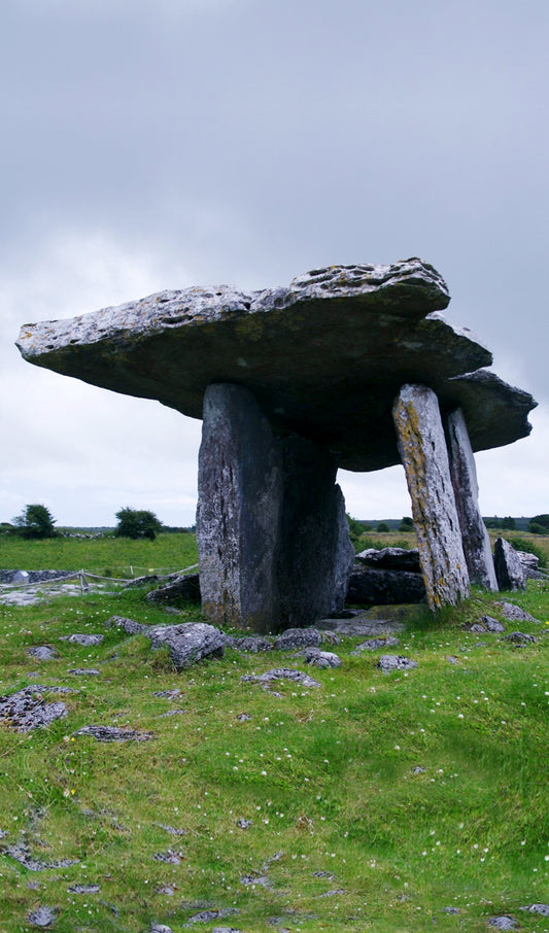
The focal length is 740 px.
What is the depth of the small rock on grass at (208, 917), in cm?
494.9
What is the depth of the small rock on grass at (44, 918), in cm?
473.4
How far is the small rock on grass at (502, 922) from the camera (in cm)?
468.8
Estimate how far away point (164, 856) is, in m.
5.680
